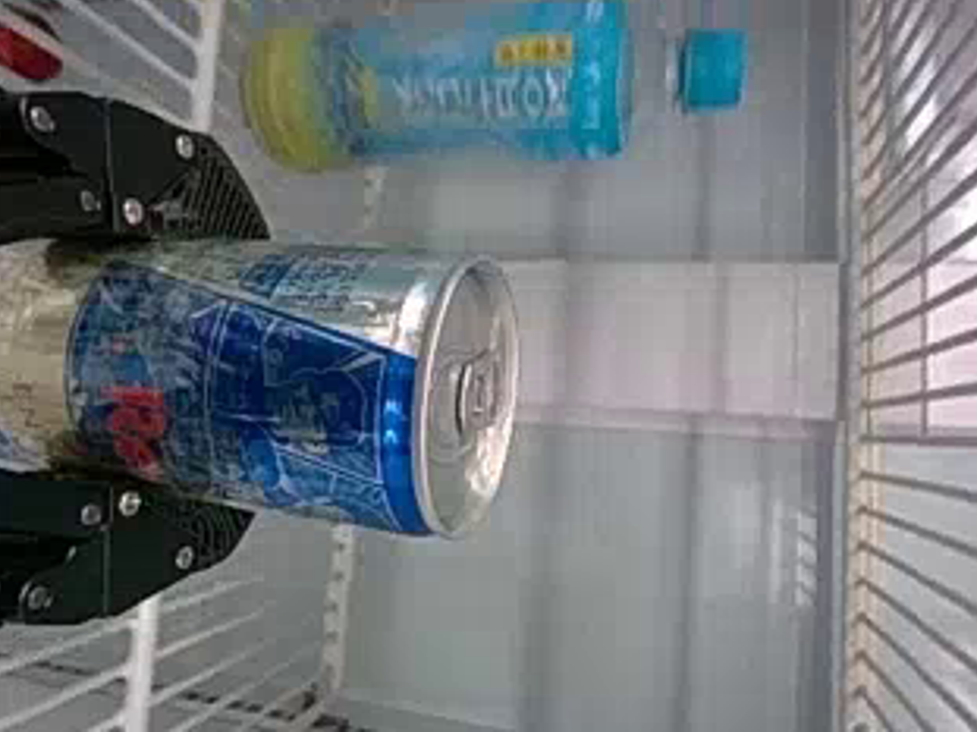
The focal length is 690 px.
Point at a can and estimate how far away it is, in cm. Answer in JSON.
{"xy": [284, 378], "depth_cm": 11.8}
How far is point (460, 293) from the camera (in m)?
0.129
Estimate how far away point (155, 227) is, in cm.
14.0
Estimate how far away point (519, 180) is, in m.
0.429
